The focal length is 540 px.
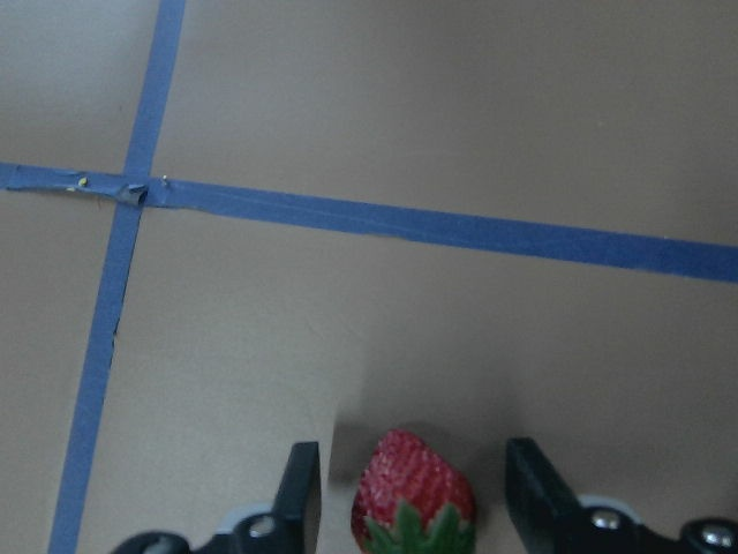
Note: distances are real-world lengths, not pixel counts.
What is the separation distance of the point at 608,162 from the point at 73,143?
17.7 cm

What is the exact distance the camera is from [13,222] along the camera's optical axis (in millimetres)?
190

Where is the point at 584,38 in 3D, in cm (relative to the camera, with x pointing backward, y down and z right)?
(-15.8, -7.1, 6.3)

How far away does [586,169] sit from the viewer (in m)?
0.155

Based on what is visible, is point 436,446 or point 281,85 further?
point 281,85

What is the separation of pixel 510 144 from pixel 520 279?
0.040m

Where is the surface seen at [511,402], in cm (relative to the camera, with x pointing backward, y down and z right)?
(-15.3, 3.5, 4.0)

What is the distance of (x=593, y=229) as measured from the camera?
0.153m

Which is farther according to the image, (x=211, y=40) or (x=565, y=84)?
(x=211, y=40)

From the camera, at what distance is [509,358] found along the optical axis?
15.4cm

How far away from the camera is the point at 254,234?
172mm

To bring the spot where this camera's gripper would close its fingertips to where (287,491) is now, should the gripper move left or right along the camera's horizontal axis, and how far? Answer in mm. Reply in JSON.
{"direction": "left", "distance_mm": 32}

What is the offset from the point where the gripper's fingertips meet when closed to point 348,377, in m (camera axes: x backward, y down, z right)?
(-0.002, -0.028, -0.019)

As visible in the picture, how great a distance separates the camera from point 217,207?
176mm

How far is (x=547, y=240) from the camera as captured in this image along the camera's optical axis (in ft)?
0.509

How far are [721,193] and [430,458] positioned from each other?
0.108 metres

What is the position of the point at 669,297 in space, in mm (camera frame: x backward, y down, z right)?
(-148, 5, 83)

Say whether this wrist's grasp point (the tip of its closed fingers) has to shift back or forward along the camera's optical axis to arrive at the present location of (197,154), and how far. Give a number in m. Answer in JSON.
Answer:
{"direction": "forward", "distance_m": 0.019}

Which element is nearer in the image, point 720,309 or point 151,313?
point 720,309

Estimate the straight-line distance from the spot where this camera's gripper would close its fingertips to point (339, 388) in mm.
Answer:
33

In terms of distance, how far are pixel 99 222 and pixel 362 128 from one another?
0.314 feet

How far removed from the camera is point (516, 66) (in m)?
0.162

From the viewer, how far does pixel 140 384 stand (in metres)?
0.175

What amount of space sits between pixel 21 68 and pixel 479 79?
166 millimetres

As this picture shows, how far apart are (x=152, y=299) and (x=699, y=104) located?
17.6 centimetres
